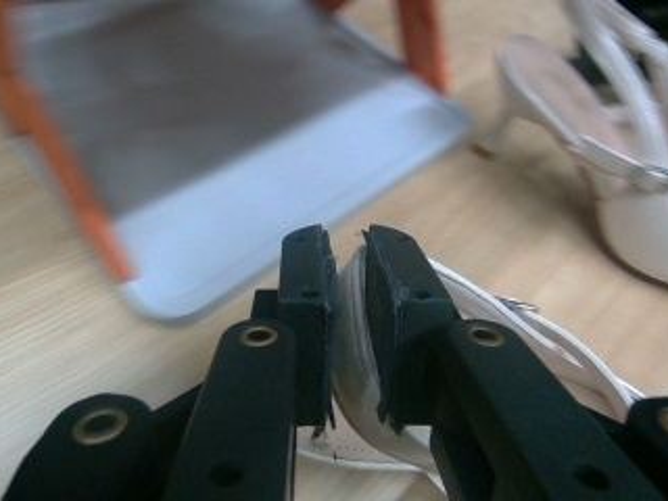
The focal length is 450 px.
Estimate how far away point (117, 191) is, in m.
0.23
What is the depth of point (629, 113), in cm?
23.3
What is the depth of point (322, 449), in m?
0.18
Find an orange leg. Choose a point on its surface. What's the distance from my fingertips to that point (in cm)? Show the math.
Where the fingertips would meet: pixel (343, 276), depth: about 11.2 cm
Orange leg: pixel (426, 34), depth: about 29.1 cm
Forward = object depth - fingertip depth = 29.1 - 11.2 = 17.9 cm
Right of the fingertips: about 7.1 cm
Down from the fingertips: about -14.6 cm
Straight-line distance = sqrt(forward^2 + right^2 + down^2) = sqrt(17.9^2 + 7.1^2 + (-14.6)^2) = 24.2 cm
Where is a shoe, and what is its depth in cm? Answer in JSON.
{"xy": [666, 193], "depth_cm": 23.2}
